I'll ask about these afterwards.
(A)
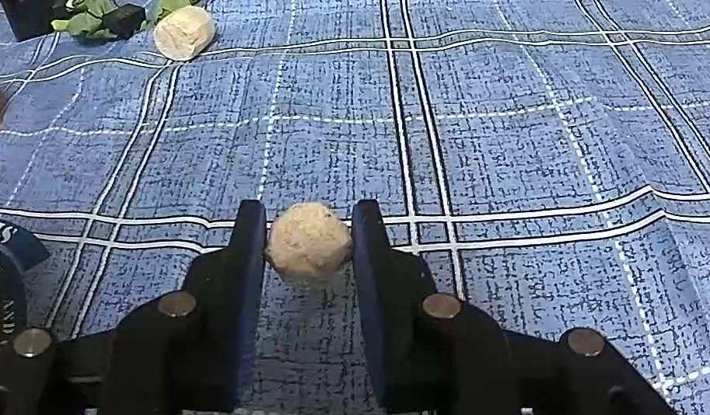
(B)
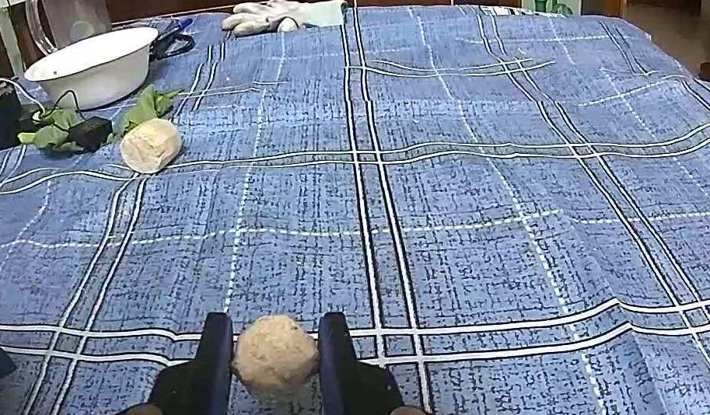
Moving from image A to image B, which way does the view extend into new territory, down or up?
up
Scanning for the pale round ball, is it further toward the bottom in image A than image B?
no
